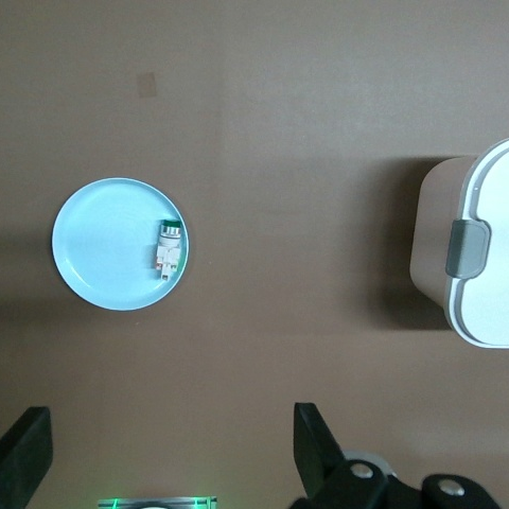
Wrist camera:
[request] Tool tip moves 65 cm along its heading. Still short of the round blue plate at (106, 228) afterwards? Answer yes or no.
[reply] No
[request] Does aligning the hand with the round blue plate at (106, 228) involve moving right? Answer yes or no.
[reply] No
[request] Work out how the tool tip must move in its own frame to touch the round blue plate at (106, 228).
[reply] Left: 12.1 cm, up: 6.8 cm and forward: 41.2 cm
